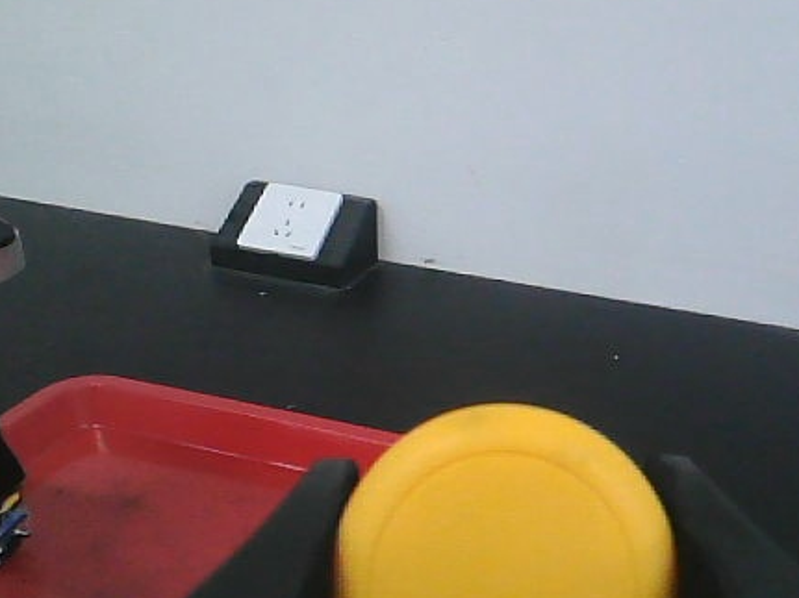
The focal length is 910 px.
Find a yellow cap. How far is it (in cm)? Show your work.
Pixel: (507, 554)
Opposite edges: (338, 587), (673, 587)
Span in the image = 673 − 338 = 335 px
Actual span ≈ 3.5 cm
Distance = focal length × actual span ÷ span in the image = 910 × 3.5 ÷ 335 = 9.5 cm
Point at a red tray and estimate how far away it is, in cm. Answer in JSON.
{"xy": [152, 480], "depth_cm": 60.4}
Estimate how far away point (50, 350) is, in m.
0.764
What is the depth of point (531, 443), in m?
0.102
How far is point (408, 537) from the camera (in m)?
0.095
